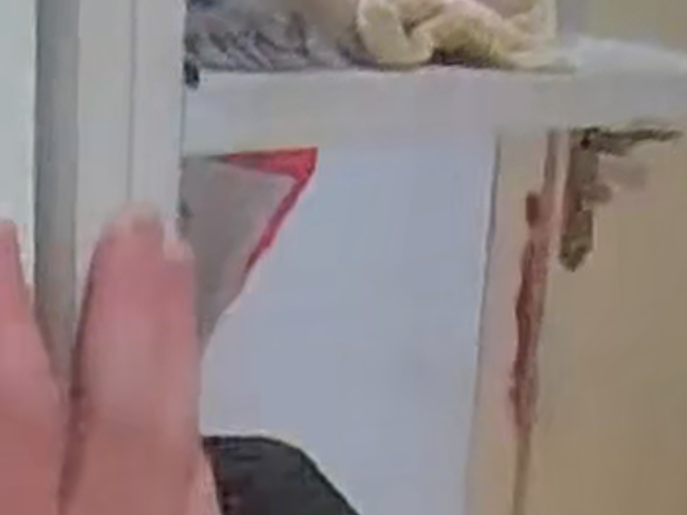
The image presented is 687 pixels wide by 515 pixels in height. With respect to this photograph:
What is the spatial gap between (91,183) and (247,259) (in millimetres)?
618

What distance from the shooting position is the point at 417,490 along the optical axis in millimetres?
1444

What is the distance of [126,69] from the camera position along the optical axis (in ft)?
1.176

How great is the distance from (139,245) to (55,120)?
0.035 metres

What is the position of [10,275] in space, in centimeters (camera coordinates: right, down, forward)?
(-7.6, 0.4, 34.5)

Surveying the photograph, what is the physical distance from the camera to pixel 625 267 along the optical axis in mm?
2090

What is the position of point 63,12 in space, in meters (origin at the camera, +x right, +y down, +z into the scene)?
(-0.064, -0.056, 0.348)

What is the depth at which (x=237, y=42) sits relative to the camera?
440mm

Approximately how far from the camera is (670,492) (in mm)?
2215

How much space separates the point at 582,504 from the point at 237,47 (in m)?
1.959

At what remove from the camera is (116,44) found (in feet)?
1.165

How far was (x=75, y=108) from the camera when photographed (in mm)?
353

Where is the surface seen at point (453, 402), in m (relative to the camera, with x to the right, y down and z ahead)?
(0.102, 0.136, 1.442)

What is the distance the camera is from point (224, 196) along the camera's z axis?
94.2cm

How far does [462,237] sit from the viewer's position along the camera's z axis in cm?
144.5
